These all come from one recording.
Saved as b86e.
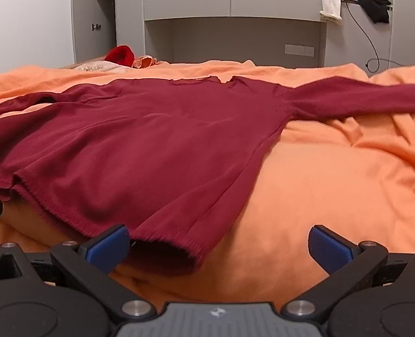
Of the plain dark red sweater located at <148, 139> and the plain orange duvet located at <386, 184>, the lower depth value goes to the plain orange duvet.
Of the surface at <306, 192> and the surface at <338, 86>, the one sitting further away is the surface at <338, 86>.
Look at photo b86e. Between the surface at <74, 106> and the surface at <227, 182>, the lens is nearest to the surface at <227, 182>.
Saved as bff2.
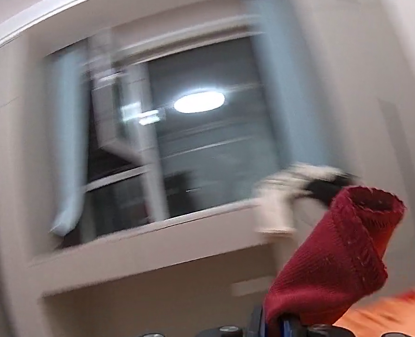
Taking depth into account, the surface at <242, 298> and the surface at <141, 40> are 212.5cm apart.
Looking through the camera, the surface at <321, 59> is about 173.4cm away.
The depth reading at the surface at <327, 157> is 203.4cm.
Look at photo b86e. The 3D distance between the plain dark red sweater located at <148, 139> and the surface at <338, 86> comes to 38.1cm.
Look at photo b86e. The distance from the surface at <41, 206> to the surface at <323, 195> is 26.8cm.
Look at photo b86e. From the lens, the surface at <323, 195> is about 23.8cm away.
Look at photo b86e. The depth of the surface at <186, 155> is 28.6cm.
